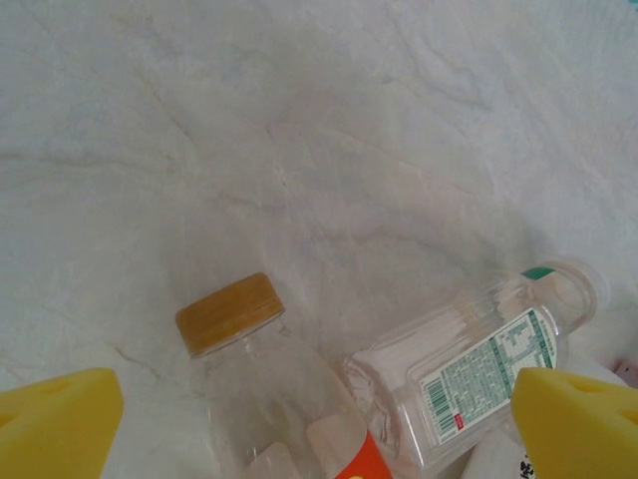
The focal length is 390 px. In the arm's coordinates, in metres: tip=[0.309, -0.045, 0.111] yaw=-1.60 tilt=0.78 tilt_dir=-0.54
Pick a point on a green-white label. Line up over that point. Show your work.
Green-white label: pixel (473, 386)
Where the gripper would land: (225, 358)
Gap right in the picture ≈ 0.085 m
Gap up in the picture ≈ -0.011 m
Picture right, in the arm's axes = (cos(yaw), sin(yaw)) = (cos(-1.60), sin(-1.60)) = (-0.029, -1.000)
Picture up, in the arm's axes = (-sin(yaw), cos(yaw)) = (1.000, -0.029)
Move = gap right × picture right + gap up × picture up = 0.085 × (-0.029, -1.000) + (-0.011) × (1.000, -0.029) = (-0.013, -0.085) m
Goal = tip + move = (0.309, -0.045) + (-0.013, -0.085) = (0.296, -0.130) m
Distance to move = √((-0.013)² + (-0.085)²) = 0.086 m
Lined up before moving (within 0.02 m)? 0.086 ≥ 0.02, so no
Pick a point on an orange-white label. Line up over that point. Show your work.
Orange-white label: pixel (369, 464)
Where the gripper would land: (225, 358)
Gap right in the picture ≈ 0.040 m
Gap up in the picture ≈ -0.034 m
Picture right, in the arm's axes = (cos(yaw), sin(yaw)) = (cos(-1.60), sin(-1.60)) = (-0.029, -1.000)
Picture up, in the arm's axes = (-sin(yaw), cos(yaw)) = (1.000, -0.029)
Move = gap right × picture right + gap up × picture up = 0.040 × (-0.029, -1.000) + (-0.034) × (1.000, -0.029) = (-0.035, -0.039) m
Goal = tip + move = (0.309, -0.045) + (-0.035, -0.039) = (0.274, -0.084) m
Distance to move = √((-0.035)² + (-0.039)²) = 0.052 m
Lined up before moving (within 0.02 m)? 0.052 ≥ 0.02, so no
